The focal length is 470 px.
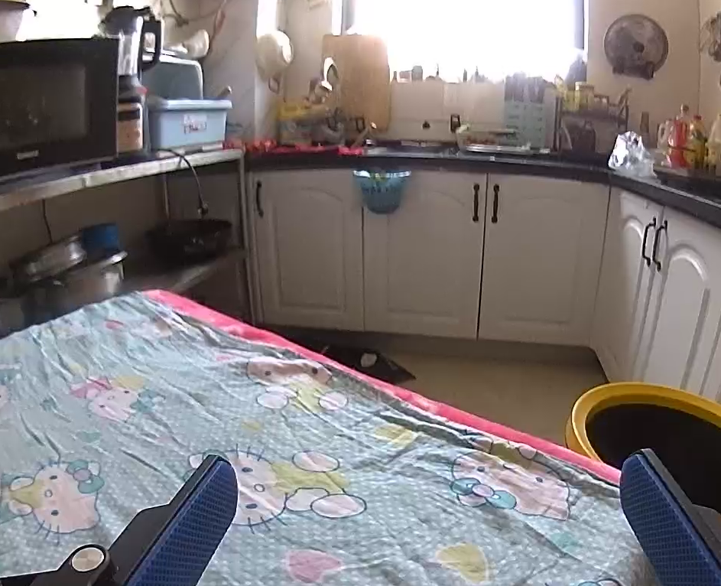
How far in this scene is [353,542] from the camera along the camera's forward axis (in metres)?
0.27

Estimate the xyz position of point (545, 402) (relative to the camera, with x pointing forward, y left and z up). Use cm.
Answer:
(140.2, -59.1, -34.7)

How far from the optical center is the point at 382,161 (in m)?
1.50

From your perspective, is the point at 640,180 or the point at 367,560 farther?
the point at 640,180

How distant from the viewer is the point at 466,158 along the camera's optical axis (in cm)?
144.4

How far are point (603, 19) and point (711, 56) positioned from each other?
504mm

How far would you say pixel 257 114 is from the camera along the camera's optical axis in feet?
6.11

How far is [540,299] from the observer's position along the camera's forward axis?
153.3 cm

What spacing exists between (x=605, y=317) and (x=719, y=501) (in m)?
1.05

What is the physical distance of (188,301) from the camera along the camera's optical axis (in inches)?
27.91

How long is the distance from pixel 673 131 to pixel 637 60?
47.8 cm

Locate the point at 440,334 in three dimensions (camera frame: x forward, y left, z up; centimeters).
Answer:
(166.9, -28.7, -14.8)

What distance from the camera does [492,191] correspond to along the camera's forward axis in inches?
57.35

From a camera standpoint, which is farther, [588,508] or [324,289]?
[324,289]

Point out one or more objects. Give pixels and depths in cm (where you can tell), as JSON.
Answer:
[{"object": "cartoon-print tablecloth", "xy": [284, 536], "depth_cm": 27.5}, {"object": "microwave", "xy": [30, 110]}]

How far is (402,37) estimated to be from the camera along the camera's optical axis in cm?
194.4

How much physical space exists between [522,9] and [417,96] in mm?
657

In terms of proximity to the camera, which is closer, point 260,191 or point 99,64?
point 99,64
